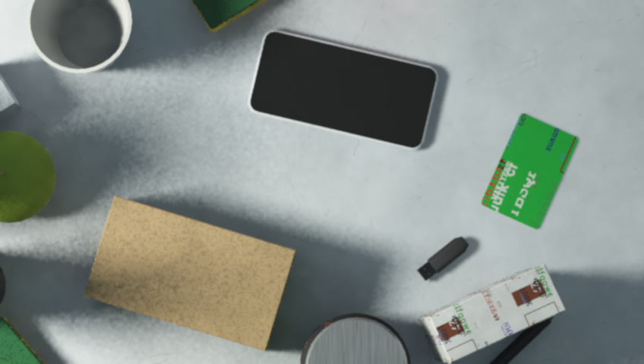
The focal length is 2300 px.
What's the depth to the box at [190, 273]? 1.86 m
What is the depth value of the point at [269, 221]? 1.94 m
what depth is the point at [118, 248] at 1.86 m
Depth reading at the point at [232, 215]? 1.94 m
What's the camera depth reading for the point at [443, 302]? 1.94 m
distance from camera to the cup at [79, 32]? 1.94 m
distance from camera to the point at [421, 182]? 1.94 m
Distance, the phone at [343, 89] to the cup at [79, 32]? 0.23 m
